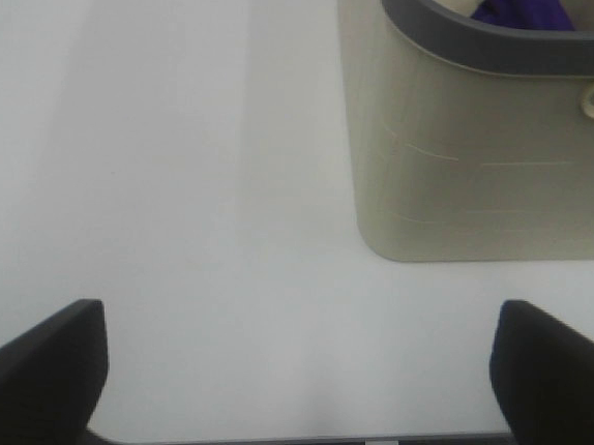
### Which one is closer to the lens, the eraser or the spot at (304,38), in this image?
I can't see the eraser here.

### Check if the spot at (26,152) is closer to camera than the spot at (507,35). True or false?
false

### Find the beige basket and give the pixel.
(477,148)

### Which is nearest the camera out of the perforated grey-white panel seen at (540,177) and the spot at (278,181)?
I can't spot any perforated grey-white panel.

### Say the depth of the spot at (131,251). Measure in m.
about 0.364 m

